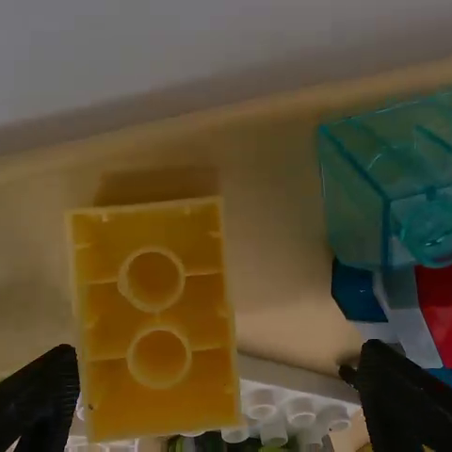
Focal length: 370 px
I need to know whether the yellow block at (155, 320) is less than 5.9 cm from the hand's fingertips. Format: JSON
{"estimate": true}
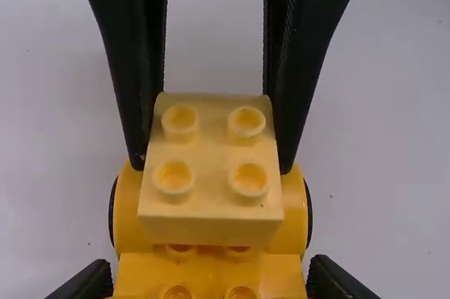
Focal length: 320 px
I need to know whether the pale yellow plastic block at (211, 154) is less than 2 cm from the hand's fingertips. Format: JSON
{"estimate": false}
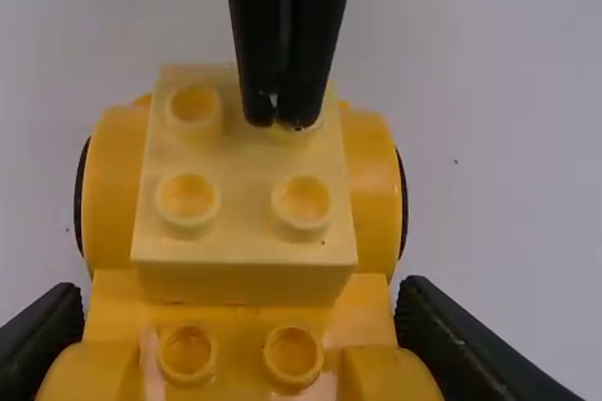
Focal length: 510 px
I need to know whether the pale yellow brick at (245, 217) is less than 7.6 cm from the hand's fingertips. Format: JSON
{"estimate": true}
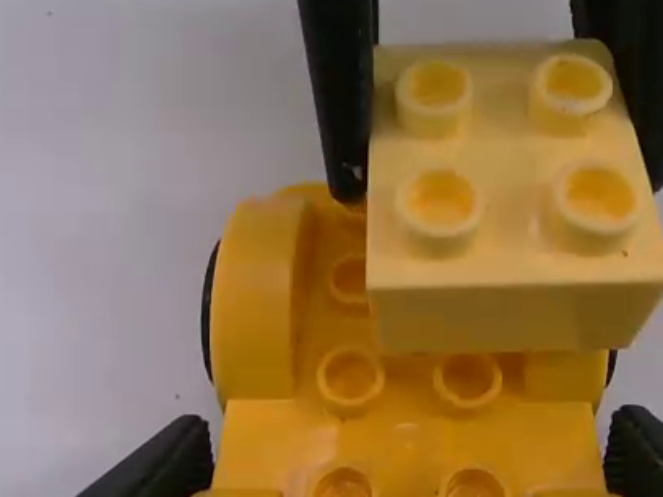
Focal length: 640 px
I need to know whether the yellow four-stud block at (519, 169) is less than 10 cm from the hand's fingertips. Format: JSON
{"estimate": true}
